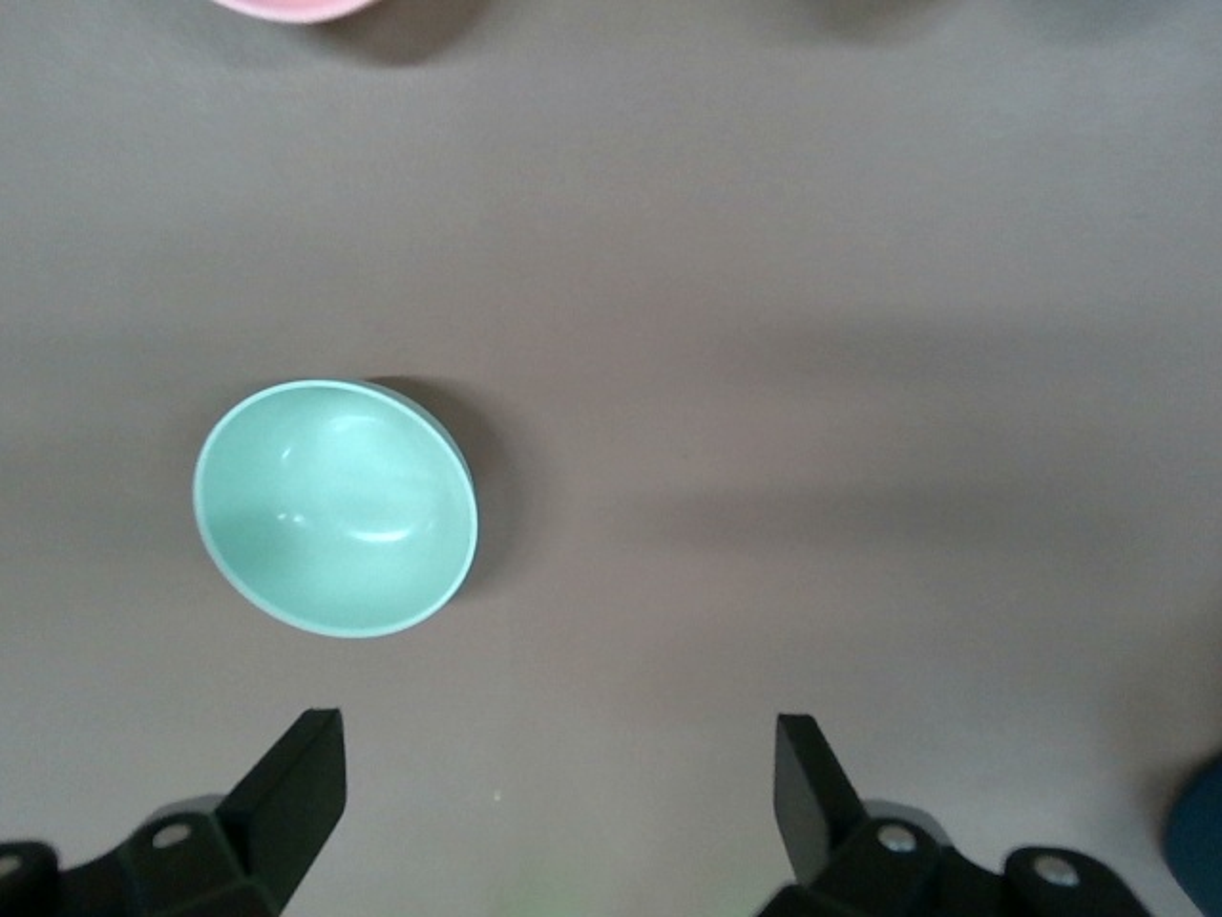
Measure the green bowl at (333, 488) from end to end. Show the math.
Actual span ≈ 13.5 cm
Edge pixels: (195, 509), (476, 509)
Span in pixels = 476 - 195 = 281 px
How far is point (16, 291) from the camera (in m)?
0.363
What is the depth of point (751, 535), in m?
0.415
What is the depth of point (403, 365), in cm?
37.9
